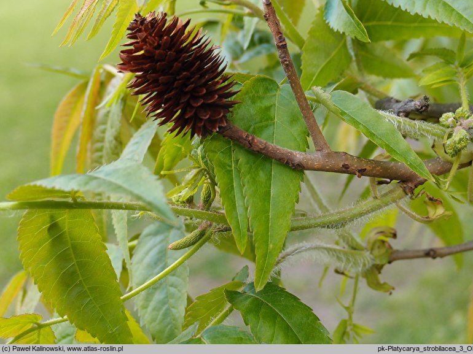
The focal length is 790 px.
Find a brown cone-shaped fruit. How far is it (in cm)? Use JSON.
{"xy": [177, 75], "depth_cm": 18.6}
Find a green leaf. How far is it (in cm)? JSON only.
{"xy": [267, 172], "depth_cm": 18.4}
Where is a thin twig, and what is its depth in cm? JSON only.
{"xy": [333, 159], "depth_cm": 18.8}
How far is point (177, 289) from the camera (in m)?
0.231
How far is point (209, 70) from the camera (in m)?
0.190
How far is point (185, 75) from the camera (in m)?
0.185
